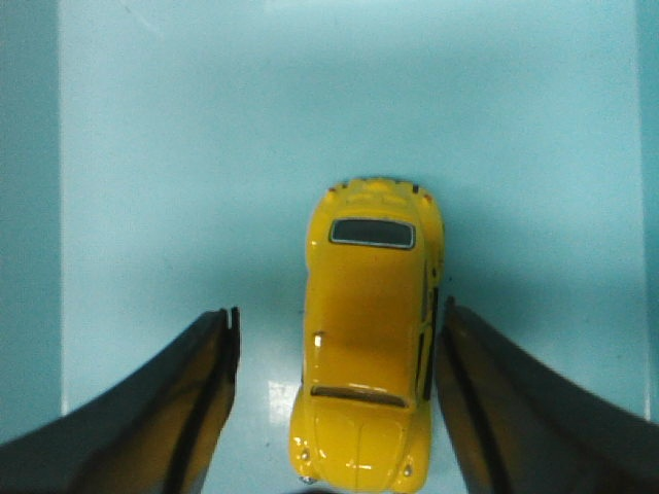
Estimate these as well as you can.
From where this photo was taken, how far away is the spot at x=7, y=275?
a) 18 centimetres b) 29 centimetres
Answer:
a)
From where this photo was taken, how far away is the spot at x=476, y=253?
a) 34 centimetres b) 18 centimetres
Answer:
b)
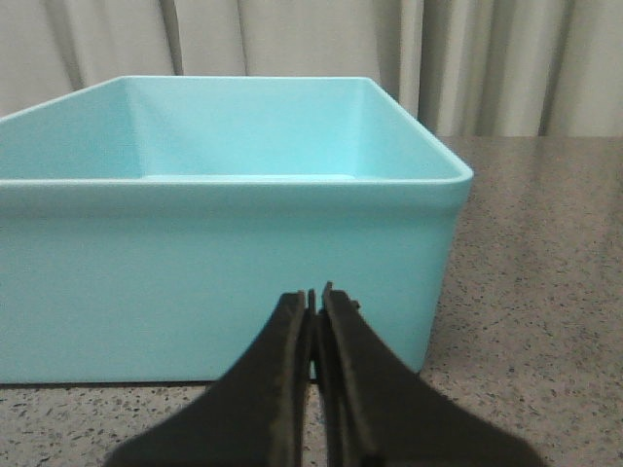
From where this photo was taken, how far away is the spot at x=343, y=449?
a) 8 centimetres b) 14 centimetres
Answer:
a)
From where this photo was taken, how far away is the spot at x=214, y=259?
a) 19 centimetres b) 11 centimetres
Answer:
a)
